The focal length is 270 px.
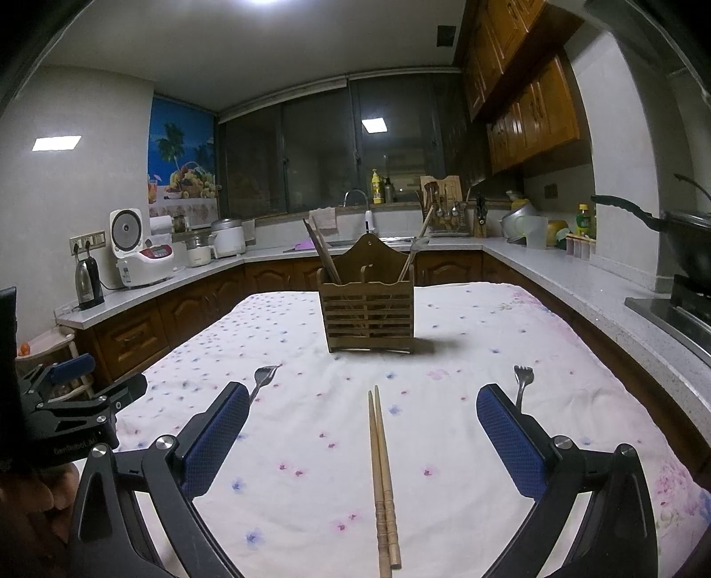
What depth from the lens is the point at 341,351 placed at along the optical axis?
1.465ft

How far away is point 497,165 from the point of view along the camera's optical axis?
5.034 feet

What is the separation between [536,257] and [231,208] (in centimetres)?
244.3

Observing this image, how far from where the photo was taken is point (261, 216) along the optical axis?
2206mm

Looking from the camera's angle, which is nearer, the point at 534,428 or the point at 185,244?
the point at 534,428

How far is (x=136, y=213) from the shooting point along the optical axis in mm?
1106

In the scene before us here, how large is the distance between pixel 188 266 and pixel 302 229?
2.991 ft

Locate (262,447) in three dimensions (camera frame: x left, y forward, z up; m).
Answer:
(0.103, 0.247, -0.148)

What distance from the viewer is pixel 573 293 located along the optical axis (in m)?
0.455

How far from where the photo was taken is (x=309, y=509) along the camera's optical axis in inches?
6.93

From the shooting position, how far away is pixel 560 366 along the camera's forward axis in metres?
0.315

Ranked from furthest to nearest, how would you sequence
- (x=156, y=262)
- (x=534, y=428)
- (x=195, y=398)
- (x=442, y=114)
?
(x=442, y=114) → (x=156, y=262) → (x=195, y=398) → (x=534, y=428)

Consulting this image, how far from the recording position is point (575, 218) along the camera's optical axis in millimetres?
1072

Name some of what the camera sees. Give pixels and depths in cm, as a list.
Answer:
- slatted wooden utensil holder [369,310]: 41.8 cm

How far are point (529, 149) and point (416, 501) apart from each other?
1.484 meters

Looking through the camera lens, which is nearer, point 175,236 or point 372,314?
point 372,314

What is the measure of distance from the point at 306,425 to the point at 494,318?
1.372 ft

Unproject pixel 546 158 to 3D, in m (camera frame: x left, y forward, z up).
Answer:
(-0.920, 0.976, 0.729)
